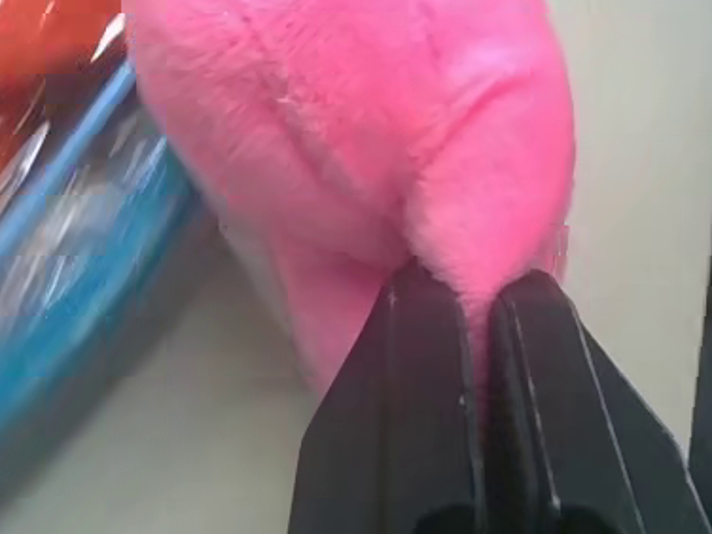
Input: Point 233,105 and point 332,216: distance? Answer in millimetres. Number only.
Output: 17
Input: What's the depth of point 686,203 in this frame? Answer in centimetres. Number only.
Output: 19.6
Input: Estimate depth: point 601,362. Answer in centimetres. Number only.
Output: 7.0
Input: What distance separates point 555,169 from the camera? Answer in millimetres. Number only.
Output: 85
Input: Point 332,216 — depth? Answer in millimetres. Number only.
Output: 90
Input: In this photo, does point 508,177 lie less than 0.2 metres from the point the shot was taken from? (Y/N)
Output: Y.
